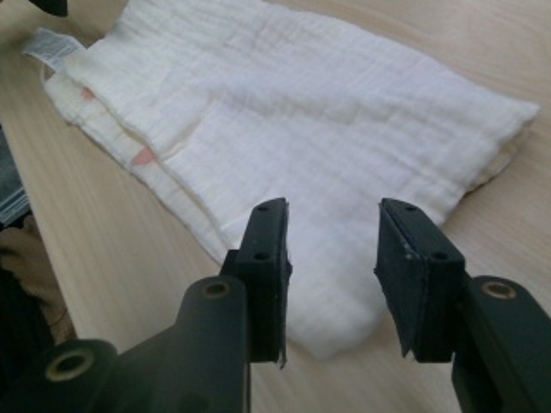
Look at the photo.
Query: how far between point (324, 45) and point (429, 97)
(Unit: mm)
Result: ~71mm
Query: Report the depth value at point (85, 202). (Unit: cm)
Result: ~21.2cm
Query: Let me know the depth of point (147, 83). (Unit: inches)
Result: ~9.9in
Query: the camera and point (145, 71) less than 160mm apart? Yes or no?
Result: No
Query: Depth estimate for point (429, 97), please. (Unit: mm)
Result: ~160mm
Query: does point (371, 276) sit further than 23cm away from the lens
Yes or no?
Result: No
